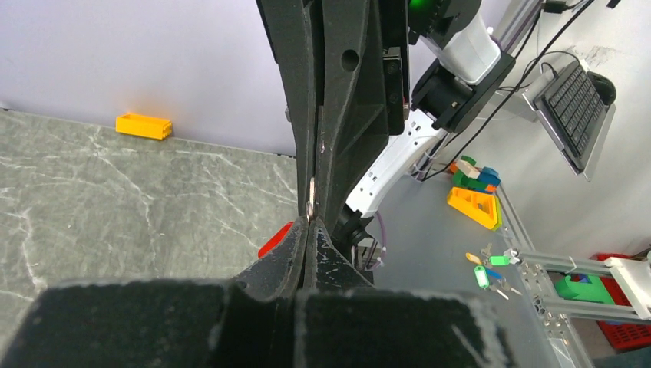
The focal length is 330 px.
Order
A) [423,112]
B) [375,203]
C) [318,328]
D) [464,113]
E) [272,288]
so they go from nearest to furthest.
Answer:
[318,328] → [272,288] → [464,113] → [423,112] → [375,203]

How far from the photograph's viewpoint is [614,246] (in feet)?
5.164

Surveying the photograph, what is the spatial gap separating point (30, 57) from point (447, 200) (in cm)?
99.3

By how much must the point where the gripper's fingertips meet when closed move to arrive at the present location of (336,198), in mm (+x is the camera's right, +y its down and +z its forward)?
(12, -12, 13)

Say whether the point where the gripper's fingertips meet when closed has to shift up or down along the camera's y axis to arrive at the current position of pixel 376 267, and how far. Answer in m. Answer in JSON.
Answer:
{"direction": "down", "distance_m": 0.150}

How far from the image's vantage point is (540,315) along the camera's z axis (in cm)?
71.2

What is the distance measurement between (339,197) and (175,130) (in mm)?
757

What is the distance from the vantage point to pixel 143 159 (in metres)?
0.715

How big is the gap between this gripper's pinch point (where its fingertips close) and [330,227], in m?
0.013

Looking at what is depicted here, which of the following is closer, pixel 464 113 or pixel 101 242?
pixel 464 113

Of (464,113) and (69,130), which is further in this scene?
(69,130)

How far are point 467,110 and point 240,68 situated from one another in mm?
465

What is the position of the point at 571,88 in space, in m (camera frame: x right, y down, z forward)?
(0.488, -0.193, 0.648)

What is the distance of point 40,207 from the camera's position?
0.587m

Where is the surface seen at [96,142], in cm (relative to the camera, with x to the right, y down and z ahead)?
(-49.6, -9.4, 71.3)

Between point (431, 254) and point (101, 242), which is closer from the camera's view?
point (101, 242)

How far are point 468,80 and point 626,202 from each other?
1.370 m

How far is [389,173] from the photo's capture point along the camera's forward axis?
1.746 feet

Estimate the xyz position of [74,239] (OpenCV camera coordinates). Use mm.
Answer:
(-432, 92, 565)

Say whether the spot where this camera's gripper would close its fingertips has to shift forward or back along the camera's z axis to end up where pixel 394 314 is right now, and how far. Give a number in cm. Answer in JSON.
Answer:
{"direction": "back", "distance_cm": 11.7}

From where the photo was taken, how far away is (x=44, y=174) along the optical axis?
0.632m

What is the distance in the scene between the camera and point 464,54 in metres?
0.378

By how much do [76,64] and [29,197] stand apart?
0.286m

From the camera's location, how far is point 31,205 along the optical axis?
1.917 ft

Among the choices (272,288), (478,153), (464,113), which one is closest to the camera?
(272,288)

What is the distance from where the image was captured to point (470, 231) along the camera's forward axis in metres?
0.827

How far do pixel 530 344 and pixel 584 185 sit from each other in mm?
875
